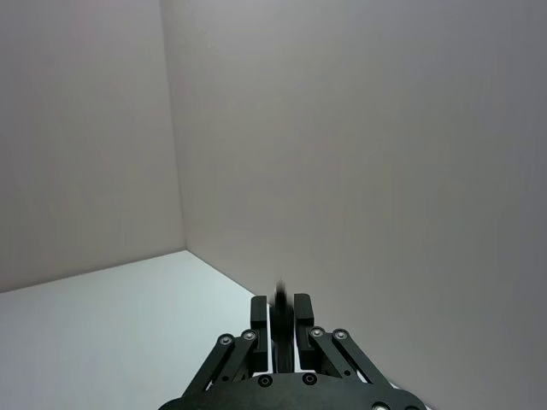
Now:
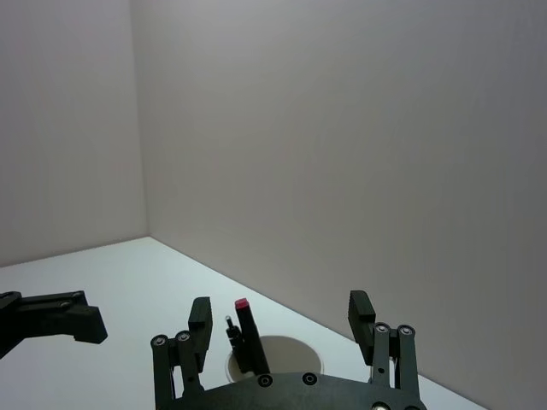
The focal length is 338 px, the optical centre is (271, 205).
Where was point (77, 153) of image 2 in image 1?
[109, 166]
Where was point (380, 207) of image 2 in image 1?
[442, 225]
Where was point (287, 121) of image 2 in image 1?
[320, 120]
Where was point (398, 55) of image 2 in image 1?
[462, 17]
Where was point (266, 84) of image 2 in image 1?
[294, 78]
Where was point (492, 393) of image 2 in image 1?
out of view
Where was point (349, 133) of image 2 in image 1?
[397, 129]
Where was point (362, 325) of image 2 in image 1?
on the gripper
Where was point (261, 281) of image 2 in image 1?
hidden
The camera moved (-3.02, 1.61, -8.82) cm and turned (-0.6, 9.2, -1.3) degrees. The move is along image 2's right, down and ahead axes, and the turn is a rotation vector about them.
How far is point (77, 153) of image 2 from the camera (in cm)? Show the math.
Match in image 1: (109, 166)
Lens distortion: small
Without the rotation = (109, 166) rotated by (0.6, -9.2, 1.3) degrees = (37, 154)
Disparity in x = 37 - 77 = -40 px
Pixels from centre = 37 - 271 = -234 px
Depth = (focal length * move right - pixels from centre * move ahead) / disparity = (338 * (-3.02) - (-234) * (-8.82)) / (-40) = (-1020.76 - 2063.88) / (-40) = -3084.64 / (-40) = 77.1 cm
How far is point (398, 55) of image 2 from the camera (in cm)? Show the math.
Match in image 1: (462, 17)
Lens distortion: small
Without the rotation = (462, 17) rotated by (0.6, -9.2, 1.3) degrees = (400, 30)
Disparity in y = 30 - 55 = -25 px
Pixels from centre = 30 - 205 = -175 px
Depth = (focal length * move down - pixels from centre * move ahead) / disparity = (338 * 1.61 - (-175) * (-8.82)) / (-25) = (544.18 - 1543.5) / (-25) = -999.32 / (-25) = 40.0 cm
